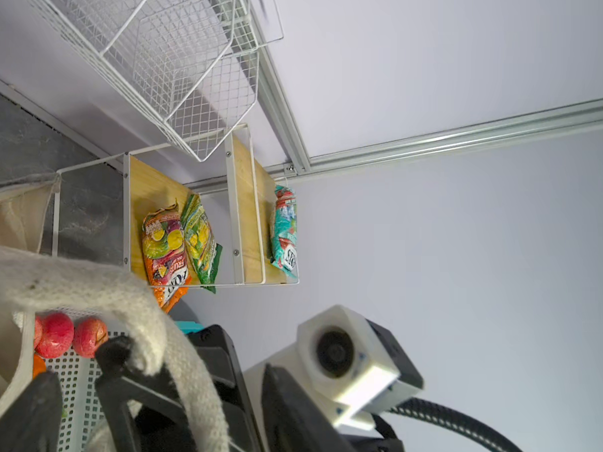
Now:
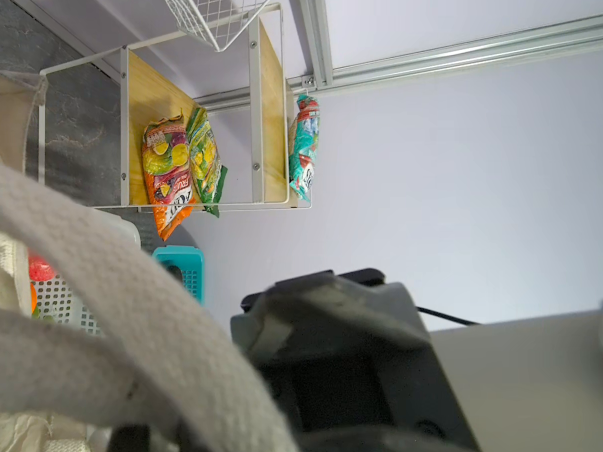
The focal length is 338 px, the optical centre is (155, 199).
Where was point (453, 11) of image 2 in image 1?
[400, 114]
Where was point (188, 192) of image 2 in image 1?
[184, 271]
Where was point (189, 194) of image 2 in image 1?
[186, 273]
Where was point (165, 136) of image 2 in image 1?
[162, 224]
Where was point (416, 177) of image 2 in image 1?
[394, 252]
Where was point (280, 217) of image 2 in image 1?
[272, 292]
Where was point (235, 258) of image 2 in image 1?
[235, 332]
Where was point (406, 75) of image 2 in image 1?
[373, 162]
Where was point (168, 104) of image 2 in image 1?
[164, 194]
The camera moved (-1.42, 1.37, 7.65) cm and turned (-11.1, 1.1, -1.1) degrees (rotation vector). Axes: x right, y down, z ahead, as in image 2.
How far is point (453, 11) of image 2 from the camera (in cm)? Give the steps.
Same point in image 1: (400, 114)
Lens distortion: small, but non-square pixels can throw off triangulation
Estimated depth ~ 53.2 cm
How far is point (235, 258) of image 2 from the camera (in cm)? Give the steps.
Same point in image 1: (235, 332)
Lens distortion: small, but non-square pixels can throw off triangulation
Estimated depth ~ 80.9 cm
